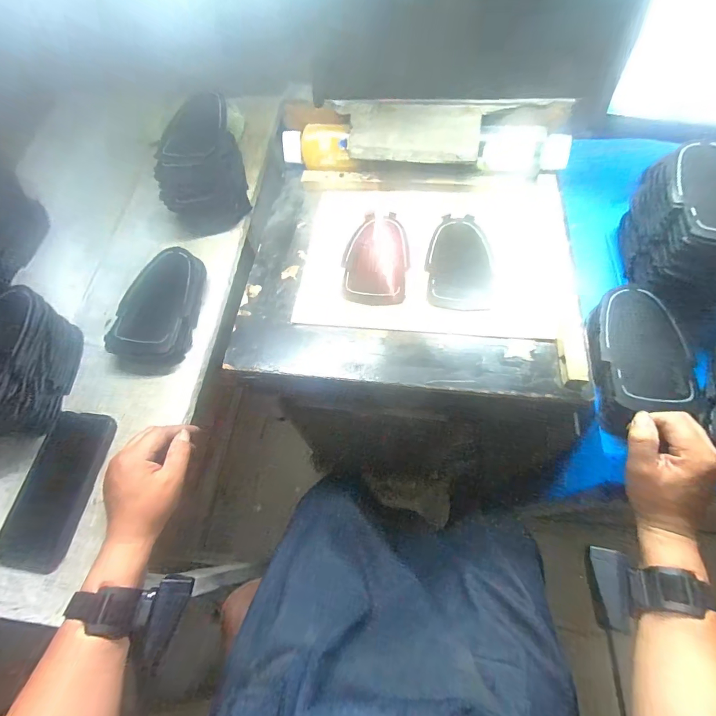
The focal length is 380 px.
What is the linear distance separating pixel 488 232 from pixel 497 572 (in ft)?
1.604

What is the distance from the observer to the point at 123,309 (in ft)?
1.711

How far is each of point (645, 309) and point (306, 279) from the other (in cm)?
43.2

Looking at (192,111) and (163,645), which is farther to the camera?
(192,111)

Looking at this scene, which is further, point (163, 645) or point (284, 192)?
point (284, 192)

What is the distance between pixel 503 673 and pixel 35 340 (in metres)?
0.673

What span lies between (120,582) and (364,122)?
656 mm

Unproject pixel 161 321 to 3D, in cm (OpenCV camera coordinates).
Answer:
(-26.9, -5.2, 51.7)

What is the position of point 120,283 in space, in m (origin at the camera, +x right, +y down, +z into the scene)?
(-0.386, -0.123, 0.614)

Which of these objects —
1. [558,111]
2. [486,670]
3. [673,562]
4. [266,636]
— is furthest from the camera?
[558,111]

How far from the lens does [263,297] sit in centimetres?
52.6

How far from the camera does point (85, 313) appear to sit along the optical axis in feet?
1.872

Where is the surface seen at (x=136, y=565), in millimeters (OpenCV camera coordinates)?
(-217, 202, 373)

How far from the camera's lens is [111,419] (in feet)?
1.584

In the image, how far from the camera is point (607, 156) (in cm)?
61.0

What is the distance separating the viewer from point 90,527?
439mm

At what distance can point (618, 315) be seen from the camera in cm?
46.1

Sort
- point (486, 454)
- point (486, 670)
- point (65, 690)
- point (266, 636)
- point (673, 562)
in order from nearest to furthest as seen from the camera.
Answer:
point (65, 690), point (673, 562), point (486, 670), point (266, 636), point (486, 454)

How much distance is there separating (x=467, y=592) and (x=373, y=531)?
157mm

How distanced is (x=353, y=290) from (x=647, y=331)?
0.361 m

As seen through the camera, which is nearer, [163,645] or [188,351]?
[163,645]

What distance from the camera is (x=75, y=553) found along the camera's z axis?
42.8 centimetres

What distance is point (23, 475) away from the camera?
46.0 centimetres
